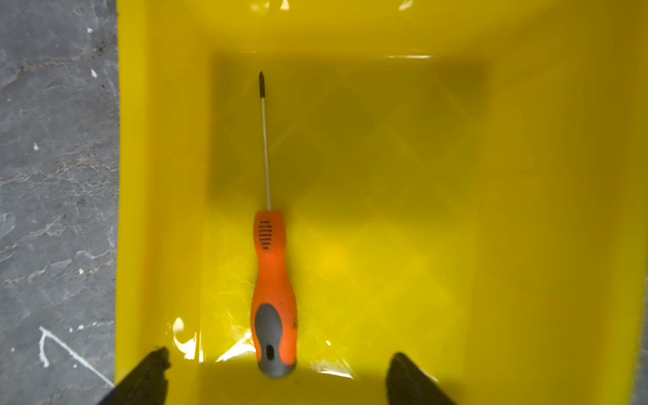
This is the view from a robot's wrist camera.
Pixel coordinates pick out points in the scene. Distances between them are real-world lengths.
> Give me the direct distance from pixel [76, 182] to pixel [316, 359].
18.2 cm
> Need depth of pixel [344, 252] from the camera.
17.1 cm
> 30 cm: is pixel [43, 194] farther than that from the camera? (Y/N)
N
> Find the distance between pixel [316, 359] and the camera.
17.3 cm
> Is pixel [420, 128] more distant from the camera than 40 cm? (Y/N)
N
